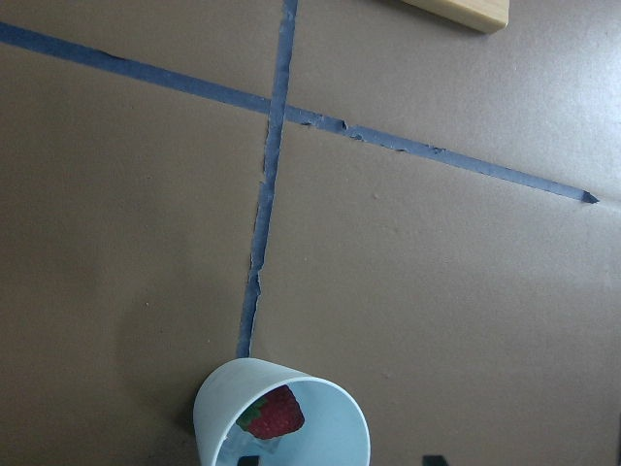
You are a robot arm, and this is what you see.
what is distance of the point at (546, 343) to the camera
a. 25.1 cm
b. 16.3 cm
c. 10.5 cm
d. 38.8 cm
d

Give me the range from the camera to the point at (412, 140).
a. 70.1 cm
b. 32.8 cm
b

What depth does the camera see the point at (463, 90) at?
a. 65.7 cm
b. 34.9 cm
b

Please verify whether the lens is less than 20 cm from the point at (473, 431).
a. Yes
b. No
b

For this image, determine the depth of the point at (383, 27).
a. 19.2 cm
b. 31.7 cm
b

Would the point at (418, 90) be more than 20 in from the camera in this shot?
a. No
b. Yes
a

